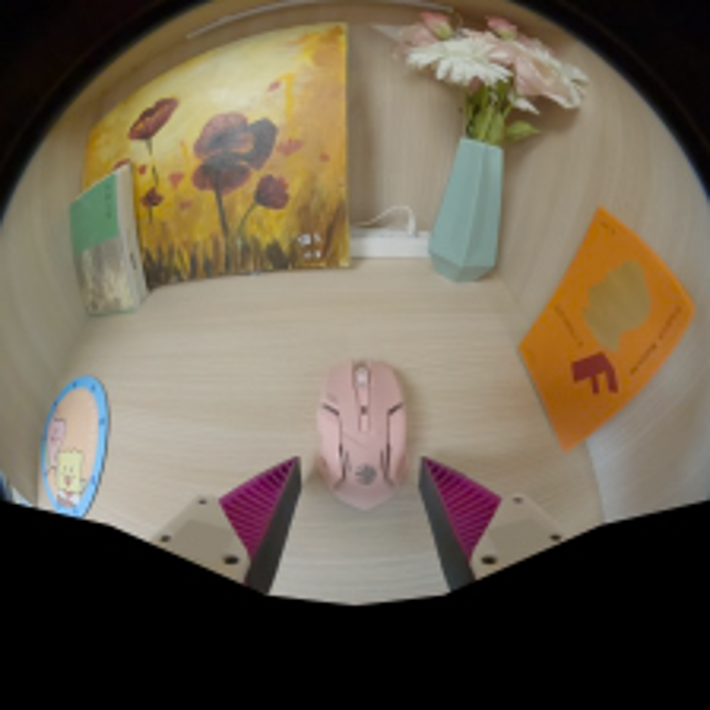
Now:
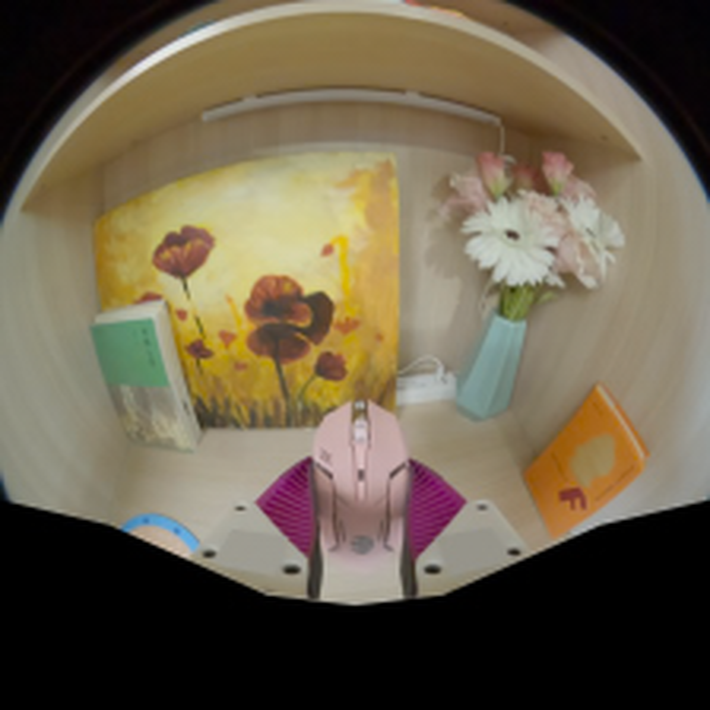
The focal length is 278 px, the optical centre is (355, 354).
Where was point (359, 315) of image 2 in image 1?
[303, 136]
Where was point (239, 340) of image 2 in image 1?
[186, 178]
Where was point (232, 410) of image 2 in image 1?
[175, 258]
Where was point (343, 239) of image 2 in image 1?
[290, 75]
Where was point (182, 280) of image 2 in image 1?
[147, 140]
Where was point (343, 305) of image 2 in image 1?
[286, 128]
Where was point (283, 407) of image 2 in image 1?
[223, 246]
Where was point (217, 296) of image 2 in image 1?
[172, 144]
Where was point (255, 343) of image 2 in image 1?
[199, 178]
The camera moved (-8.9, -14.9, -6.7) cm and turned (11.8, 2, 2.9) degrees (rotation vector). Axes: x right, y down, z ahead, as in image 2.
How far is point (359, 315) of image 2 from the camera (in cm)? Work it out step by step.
Same point in image 1: (303, 136)
Lens distortion: too large to triangulate
Depth by eye: about 36.1 cm
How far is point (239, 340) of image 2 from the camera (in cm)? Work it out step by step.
Same point in image 1: (186, 178)
Lens distortion: too large to triangulate
Depth by eye: about 36.2 cm
